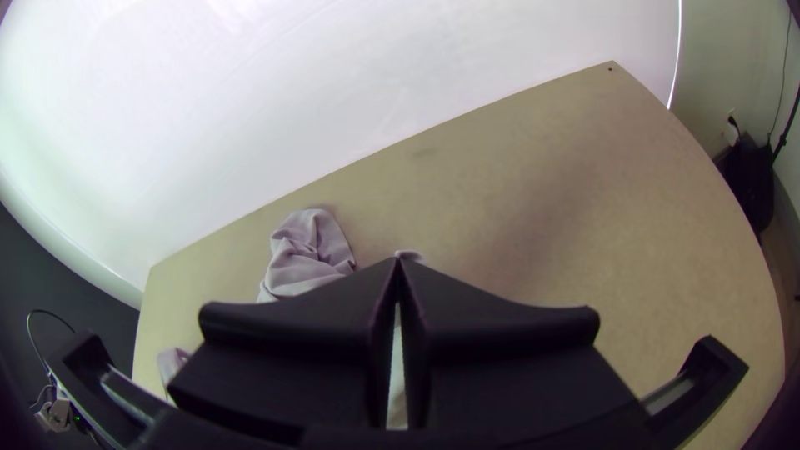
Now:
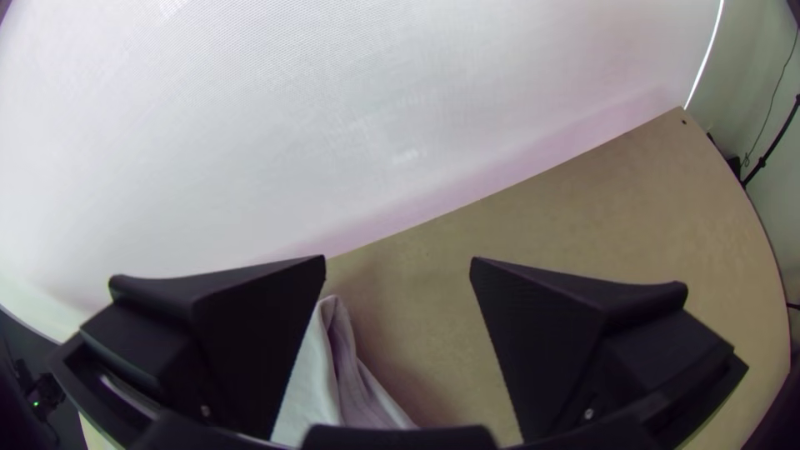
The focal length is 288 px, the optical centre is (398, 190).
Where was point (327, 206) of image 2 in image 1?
[380, 122]
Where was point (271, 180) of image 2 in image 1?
[352, 106]
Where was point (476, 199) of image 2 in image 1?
[456, 117]
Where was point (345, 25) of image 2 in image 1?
[382, 36]
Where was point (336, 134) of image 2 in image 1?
[383, 83]
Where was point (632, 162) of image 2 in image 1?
[556, 93]
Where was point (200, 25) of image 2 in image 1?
[324, 36]
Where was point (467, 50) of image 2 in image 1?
[437, 42]
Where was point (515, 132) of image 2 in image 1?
[476, 82]
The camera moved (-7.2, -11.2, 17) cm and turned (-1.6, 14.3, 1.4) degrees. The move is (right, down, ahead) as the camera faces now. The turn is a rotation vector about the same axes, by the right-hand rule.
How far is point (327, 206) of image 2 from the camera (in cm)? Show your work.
Same point in image 1: (380, 122)
Lens distortion: small
Corrected for the turn = (380, 122) rotated by (1.6, -14.3, -1.4) degrees = (303, 111)
Parallax in y = 111 − 206 = -95 px
Pixels from centre = 111 − 190 = -79 px
Depth = (focal length × move down − pixels from centre × move ahead) ÷ parallax = (288 × (-11.2) − (-79) × 17) ÷ (-95) = (-3225.6 − (-1343)) ÷ (-95) = -1882.6 ÷ (-95) = 19.8 cm
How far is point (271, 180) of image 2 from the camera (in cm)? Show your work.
Same point in image 1: (352, 106)
Lens distortion: too large to triangulate
Depth by eye ≈ 16.6 cm
